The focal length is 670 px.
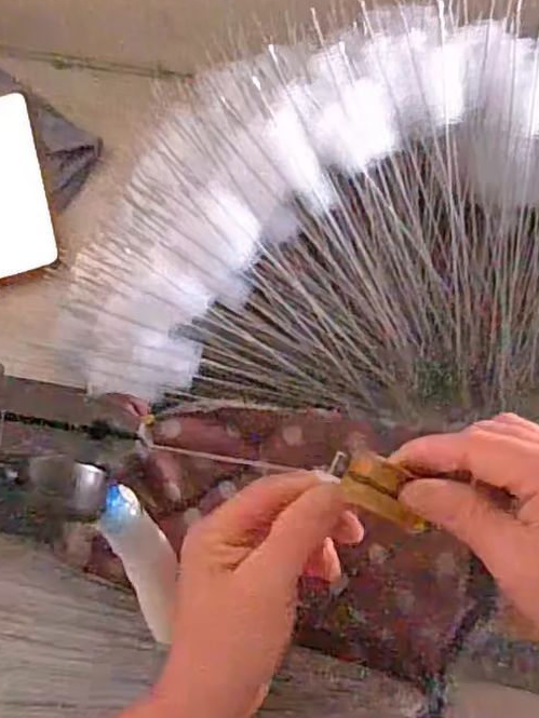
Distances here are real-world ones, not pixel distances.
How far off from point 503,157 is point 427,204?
0.178 ft

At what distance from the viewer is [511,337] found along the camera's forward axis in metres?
0.464

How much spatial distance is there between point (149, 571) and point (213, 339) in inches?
5.62

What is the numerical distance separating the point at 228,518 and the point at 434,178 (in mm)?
244

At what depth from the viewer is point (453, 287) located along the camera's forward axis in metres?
0.449

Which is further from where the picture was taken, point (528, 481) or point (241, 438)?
point (241, 438)

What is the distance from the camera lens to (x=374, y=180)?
406 millimetres

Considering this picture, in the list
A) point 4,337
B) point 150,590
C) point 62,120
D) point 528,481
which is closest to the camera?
point 528,481

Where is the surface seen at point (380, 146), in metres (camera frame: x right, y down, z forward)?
(0.063, -0.121, 0.385)

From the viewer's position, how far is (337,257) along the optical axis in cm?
42.2

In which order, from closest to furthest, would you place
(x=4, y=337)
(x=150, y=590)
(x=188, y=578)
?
(x=188, y=578) < (x=150, y=590) < (x=4, y=337)

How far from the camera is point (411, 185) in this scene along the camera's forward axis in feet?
1.361

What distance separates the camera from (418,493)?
0.288 meters

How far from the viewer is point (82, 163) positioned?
56.4 cm

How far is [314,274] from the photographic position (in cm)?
41.9

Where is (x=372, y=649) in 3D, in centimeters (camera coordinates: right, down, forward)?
(6.2, 17.4, 40.1)

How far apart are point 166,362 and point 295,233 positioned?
4.32 inches

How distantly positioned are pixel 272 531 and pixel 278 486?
0.021 metres

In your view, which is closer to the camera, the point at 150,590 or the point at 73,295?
the point at 150,590

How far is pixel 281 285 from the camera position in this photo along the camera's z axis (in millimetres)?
413

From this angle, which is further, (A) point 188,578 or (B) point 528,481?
(A) point 188,578

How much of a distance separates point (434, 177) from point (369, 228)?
1.95 inches

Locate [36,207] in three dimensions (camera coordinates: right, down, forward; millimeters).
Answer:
(-185, -120, 538)
